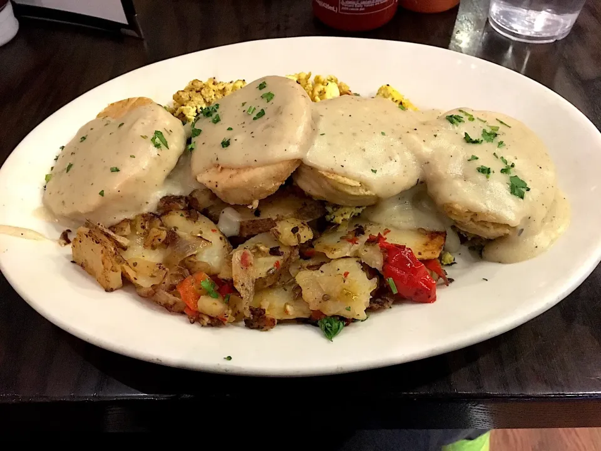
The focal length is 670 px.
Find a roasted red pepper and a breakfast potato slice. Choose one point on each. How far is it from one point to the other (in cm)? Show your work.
Roasted red pepper: at (407, 272), depth ≈ 33.5 cm
Breakfast potato slice: at (364, 228), depth ≈ 35.9 cm
Gap across the image ≈ 2.9 cm
Depth gap = 35.9 - 33.5 = 2.4 cm
Straight-line distance = √(gap across the image² + depth gap²) = √(2.9² + 2.4²) = 3.8 cm
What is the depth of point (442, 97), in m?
0.433
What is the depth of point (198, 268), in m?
0.352
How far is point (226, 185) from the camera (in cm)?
34.5
